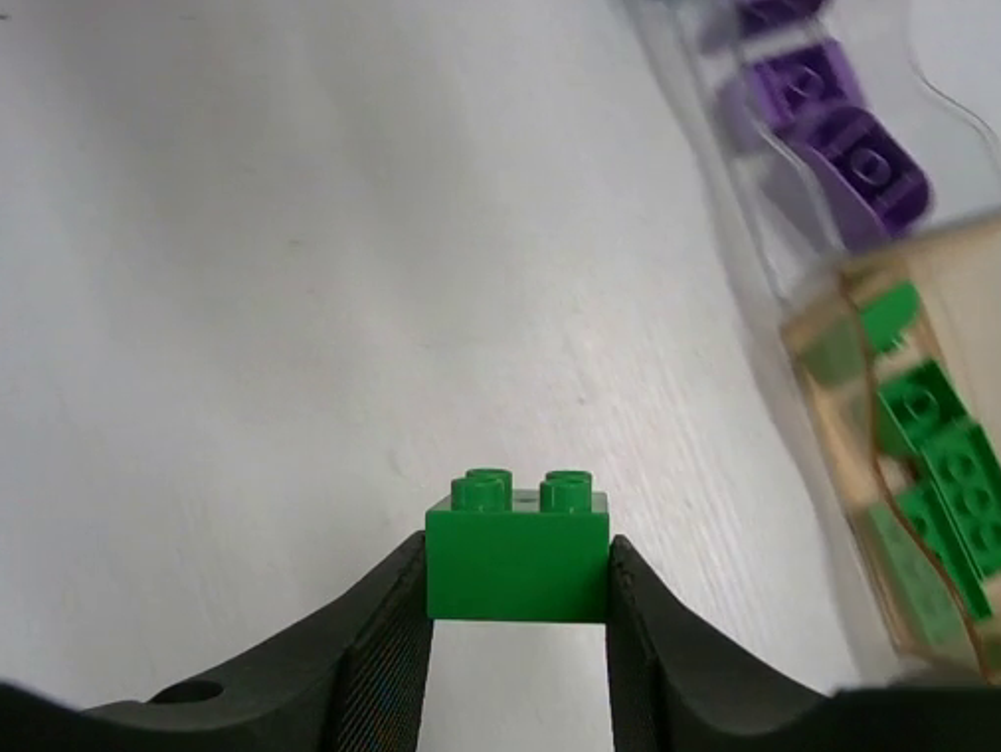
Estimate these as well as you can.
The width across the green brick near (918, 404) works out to 3.7 centimetres.
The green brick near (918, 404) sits 33.1 centimetres from the camera.
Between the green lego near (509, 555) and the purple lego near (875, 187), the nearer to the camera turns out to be the green lego.
